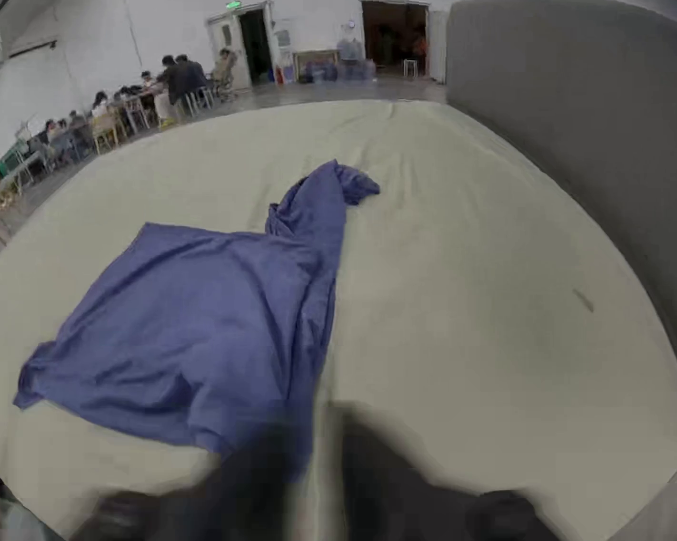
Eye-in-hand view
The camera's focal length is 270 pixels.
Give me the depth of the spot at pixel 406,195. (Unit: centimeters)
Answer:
46 cm.
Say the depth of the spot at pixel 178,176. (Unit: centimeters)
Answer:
60 cm.
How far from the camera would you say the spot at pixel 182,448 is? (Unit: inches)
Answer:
7 in.
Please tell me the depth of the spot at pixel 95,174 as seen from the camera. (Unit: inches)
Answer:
32 in.
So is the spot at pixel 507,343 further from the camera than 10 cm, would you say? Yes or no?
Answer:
Yes.
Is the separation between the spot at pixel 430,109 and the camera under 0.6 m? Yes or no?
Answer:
No.
